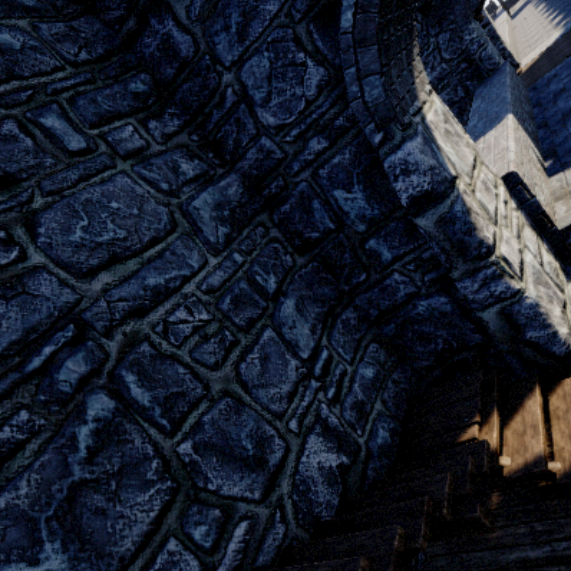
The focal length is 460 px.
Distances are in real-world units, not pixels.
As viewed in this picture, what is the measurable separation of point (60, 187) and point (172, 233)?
90cm

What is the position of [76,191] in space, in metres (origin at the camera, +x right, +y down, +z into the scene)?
(-1.55, -0.68, 3.46)

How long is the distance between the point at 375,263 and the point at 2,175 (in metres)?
3.39

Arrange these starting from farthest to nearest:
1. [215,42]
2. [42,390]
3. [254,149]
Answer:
[254,149] → [215,42] → [42,390]

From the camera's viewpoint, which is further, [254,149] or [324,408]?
[254,149]

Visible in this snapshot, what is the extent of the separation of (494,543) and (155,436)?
290cm

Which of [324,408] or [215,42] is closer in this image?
[324,408]

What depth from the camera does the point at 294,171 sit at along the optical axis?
473 cm

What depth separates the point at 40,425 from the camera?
8.04ft

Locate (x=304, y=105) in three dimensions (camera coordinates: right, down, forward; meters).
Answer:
(0.17, -1.62, 4.39)

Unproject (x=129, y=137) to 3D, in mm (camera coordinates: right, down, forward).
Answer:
(-1370, -1280, 4156)

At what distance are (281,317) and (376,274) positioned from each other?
1.27m

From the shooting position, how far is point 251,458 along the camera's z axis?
327cm

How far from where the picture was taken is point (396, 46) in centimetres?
450

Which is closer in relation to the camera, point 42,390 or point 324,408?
point 42,390

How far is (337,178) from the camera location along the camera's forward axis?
182 inches

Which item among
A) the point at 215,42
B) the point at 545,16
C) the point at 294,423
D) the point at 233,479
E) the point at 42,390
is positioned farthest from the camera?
the point at 545,16

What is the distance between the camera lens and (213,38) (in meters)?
4.39

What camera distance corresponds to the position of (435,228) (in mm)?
4245

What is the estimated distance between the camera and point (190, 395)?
3.20 metres

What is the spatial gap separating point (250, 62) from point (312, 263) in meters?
1.96

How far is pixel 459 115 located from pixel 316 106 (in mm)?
12193

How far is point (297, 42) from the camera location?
13.6 ft
